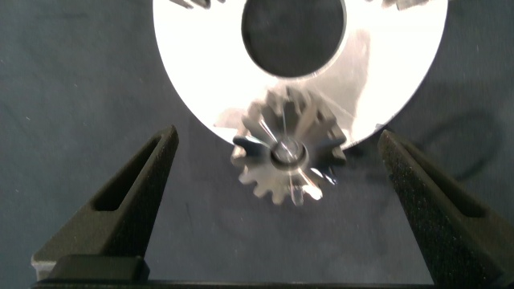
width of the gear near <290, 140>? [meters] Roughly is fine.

0.04

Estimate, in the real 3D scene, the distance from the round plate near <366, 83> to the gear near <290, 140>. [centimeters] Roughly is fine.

6

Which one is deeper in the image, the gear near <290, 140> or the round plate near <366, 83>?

round plate

